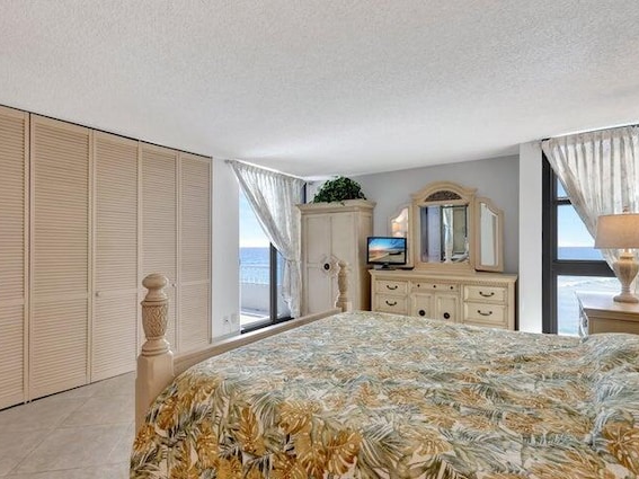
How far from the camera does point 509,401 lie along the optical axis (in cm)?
120

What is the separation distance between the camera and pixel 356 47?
6.05 feet

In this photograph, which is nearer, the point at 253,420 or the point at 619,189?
the point at 253,420

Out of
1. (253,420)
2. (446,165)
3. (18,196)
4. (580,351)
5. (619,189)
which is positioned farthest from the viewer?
(446,165)

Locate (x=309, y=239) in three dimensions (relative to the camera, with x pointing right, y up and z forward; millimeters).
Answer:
(-146, 0, 5179)

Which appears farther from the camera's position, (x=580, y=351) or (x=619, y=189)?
(x=619, y=189)

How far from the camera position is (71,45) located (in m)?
1.79

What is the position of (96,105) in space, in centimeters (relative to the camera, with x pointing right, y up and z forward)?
(-160, 96, 259)

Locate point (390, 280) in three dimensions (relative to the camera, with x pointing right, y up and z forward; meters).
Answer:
(0.87, -0.50, 4.45)

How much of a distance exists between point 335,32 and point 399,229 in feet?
11.0

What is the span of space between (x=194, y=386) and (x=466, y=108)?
253 centimetres

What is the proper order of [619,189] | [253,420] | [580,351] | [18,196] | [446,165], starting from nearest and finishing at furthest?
[253,420]
[580,351]
[18,196]
[619,189]
[446,165]

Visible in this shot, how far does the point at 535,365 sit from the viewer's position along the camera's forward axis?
1551 mm

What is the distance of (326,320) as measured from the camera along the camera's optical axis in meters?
2.40

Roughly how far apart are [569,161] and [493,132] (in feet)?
2.74

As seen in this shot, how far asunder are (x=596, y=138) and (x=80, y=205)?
4.56 metres

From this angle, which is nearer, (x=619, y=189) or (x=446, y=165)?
(x=619, y=189)

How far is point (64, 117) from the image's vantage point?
9.47ft

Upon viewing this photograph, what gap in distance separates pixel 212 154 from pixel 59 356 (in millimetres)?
2410

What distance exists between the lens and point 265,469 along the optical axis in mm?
1133

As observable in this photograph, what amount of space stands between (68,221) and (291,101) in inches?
83.2

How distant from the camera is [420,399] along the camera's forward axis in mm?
1220

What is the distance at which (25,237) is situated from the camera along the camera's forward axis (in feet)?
9.00
